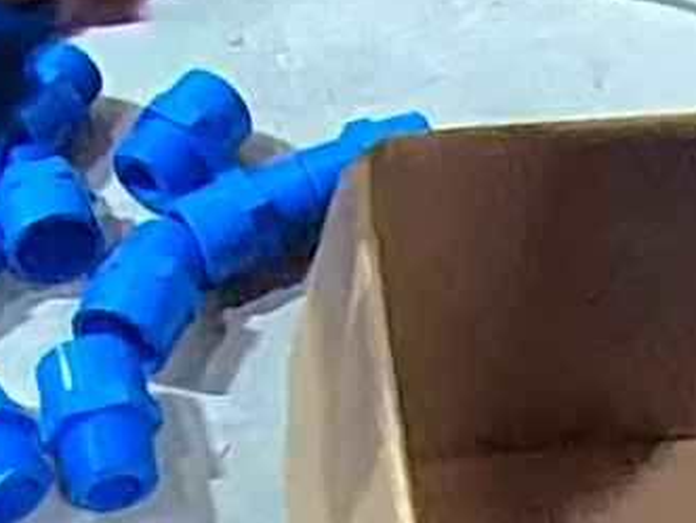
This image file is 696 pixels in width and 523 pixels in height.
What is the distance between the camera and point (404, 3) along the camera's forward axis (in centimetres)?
54.4

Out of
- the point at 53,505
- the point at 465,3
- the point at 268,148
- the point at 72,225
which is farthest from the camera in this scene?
the point at 465,3

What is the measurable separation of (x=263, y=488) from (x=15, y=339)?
0.09 m

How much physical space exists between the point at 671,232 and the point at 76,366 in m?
0.17

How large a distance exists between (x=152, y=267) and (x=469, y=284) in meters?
0.11

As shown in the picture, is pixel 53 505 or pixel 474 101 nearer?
pixel 53 505

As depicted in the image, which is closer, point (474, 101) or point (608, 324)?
point (608, 324)

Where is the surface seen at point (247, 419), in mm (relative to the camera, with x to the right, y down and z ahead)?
(-30, 47, 416)

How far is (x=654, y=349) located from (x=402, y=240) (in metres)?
0.09

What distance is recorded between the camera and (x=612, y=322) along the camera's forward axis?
0.37m

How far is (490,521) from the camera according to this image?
1.298 feet

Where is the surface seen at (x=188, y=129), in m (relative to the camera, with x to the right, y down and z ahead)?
(-0.053, -0.044, 0.464)

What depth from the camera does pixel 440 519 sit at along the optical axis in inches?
15.48

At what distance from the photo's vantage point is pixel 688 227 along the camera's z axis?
34.8 centimetres

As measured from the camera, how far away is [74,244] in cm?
44.5

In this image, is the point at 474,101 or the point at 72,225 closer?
the point at 72,225

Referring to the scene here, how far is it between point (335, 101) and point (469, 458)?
0.551ft

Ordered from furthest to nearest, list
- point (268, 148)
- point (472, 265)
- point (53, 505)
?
point (268, 148), point (53, 505), point (472, 265)

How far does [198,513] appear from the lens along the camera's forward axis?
0.40 metres

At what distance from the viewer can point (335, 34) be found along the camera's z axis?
0.53 m

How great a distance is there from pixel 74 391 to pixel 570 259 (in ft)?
0.47

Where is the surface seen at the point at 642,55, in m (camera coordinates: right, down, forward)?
(0.113, -0.079, 0.540)

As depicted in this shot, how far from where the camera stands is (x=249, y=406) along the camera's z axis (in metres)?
0.42
